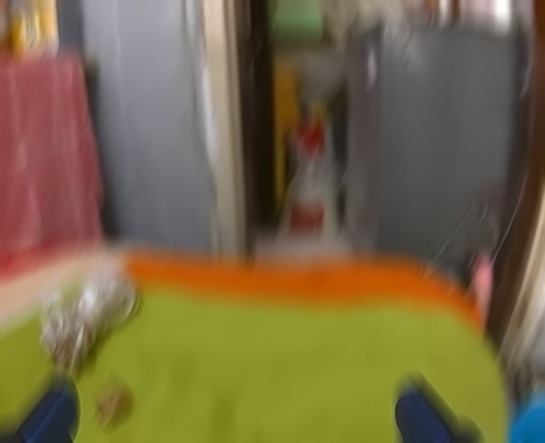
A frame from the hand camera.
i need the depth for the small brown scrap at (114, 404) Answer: 178mm
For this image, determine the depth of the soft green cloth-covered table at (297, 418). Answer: 172mm
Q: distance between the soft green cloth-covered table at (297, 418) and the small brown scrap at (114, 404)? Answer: 102mm
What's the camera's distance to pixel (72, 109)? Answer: 547mm
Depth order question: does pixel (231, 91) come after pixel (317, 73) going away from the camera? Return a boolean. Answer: false
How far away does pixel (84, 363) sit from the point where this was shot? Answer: 217mm
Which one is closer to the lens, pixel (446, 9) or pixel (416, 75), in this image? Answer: pixel (416, 75)
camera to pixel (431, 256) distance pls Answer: 1051mm
